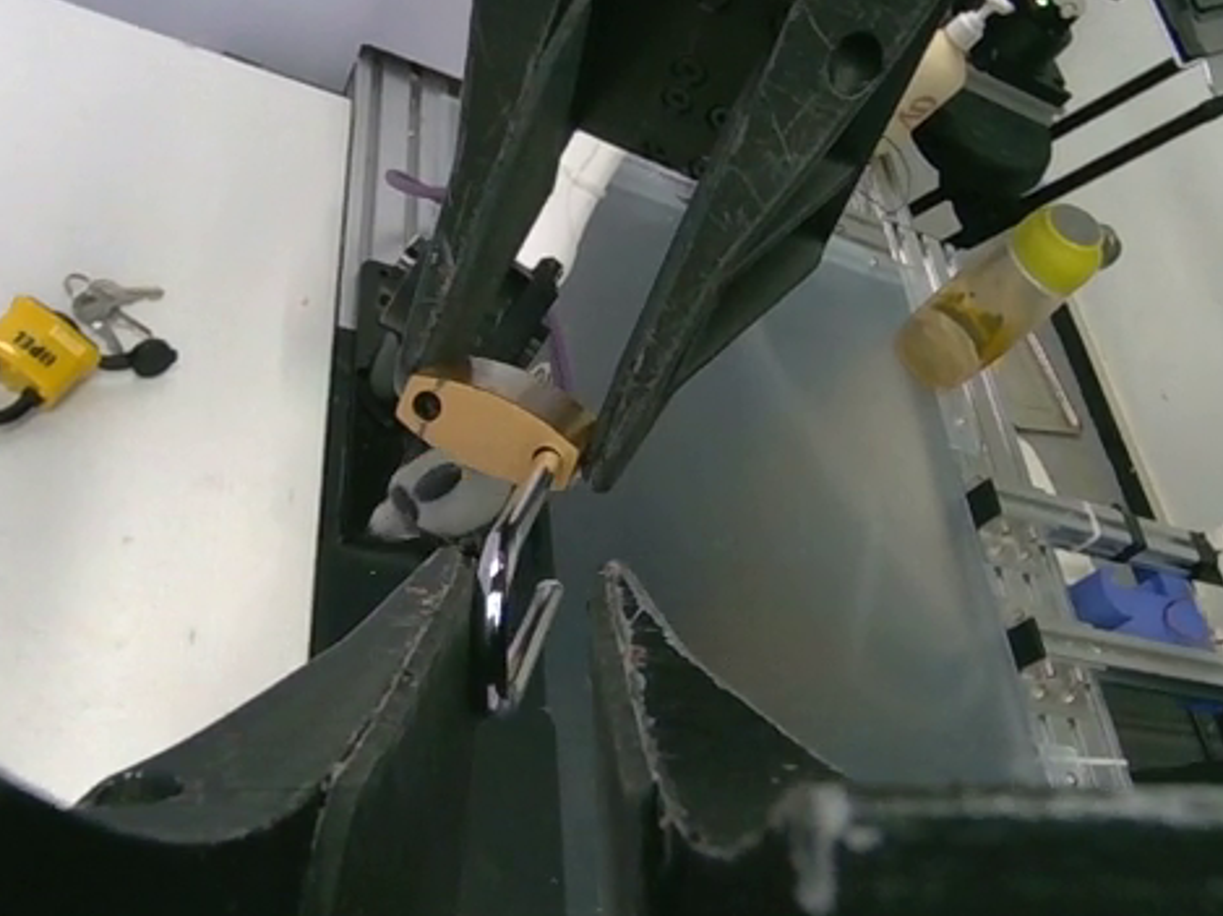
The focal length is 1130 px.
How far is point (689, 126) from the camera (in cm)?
22.5
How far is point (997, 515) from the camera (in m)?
0.868
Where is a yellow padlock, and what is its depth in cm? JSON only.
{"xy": [35, 348], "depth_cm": 54.9}
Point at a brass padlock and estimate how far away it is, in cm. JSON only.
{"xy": [488, 413], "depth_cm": 18.0}
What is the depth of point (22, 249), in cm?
60.5
